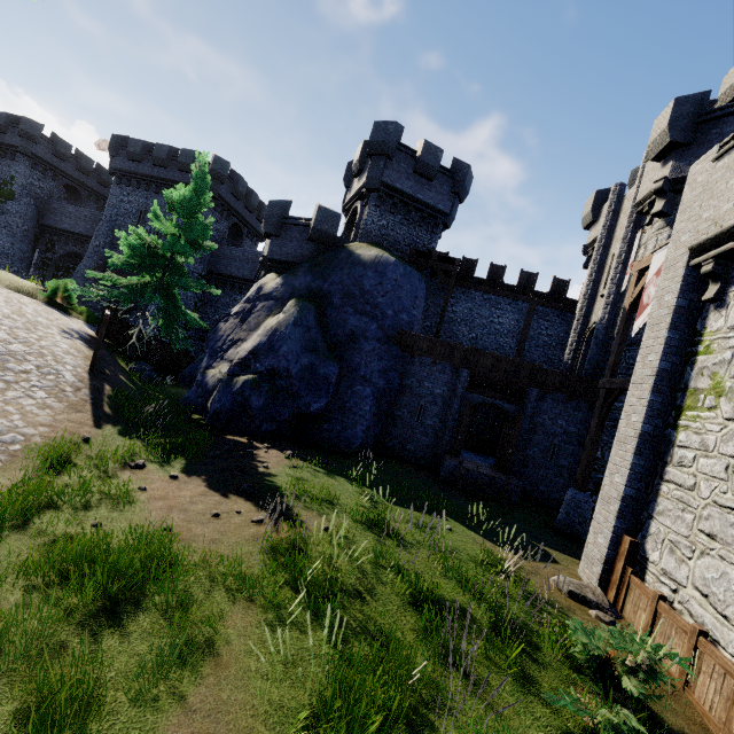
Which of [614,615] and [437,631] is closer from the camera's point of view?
[437,631]

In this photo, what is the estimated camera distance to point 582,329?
1969cm

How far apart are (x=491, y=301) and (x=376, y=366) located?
439 inches

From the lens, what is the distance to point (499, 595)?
23.3ft

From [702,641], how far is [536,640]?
2.54 metres

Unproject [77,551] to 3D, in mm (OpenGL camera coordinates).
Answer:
(-3995, -2539, -5062)

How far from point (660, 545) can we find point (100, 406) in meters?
14.4

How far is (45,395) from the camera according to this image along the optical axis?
984 cm

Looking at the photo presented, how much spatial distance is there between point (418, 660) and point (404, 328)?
13989 millimetres

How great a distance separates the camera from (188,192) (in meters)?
17.4

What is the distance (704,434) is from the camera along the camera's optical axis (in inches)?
284

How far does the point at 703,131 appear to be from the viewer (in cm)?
1425

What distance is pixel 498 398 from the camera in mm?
16594

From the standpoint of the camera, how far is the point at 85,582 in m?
4.45

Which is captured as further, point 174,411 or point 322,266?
point 322,266

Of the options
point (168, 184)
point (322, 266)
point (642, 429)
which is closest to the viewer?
point (642, 429)

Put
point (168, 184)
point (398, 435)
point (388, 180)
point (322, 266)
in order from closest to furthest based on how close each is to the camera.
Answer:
point (398, 435)
point (322, 266)
point (388, 180)
point (168, 184)

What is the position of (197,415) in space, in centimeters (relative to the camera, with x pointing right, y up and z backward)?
(-694, -200, -1505)

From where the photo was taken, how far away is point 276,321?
16.1 m

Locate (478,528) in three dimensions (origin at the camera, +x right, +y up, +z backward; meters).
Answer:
(3.22, -4.64, -10.56)

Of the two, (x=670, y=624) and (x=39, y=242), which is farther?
(x=39, y=242)

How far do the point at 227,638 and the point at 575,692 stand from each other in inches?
181

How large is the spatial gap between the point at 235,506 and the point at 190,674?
4269 millimetres
